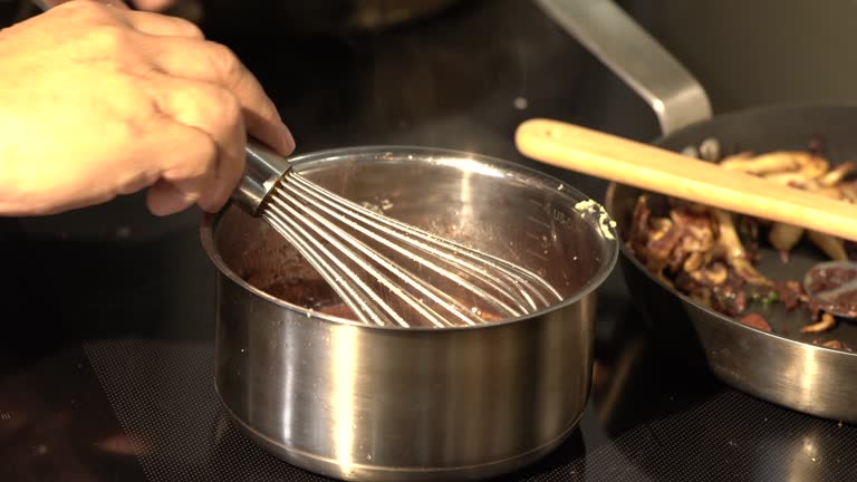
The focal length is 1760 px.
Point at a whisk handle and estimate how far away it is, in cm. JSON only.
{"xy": [259, 176], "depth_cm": 67.0}
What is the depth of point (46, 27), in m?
0.641
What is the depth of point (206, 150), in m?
0.631
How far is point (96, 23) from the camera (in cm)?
64.3
